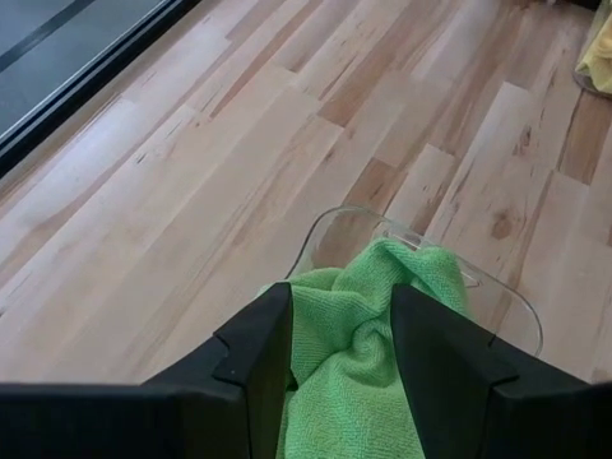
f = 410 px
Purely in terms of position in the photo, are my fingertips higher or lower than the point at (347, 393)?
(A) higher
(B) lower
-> (A) higher
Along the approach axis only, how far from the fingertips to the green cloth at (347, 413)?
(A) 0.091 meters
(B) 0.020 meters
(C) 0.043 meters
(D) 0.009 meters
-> (A) 0.091 meters
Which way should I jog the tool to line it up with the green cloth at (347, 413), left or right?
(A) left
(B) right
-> (B) right
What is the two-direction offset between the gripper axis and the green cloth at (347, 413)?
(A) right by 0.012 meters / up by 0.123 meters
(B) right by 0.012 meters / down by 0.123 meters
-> (B) right by 0.012 meters / down by 0.123 meters
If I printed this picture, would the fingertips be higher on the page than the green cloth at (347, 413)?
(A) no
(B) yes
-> (B) yes
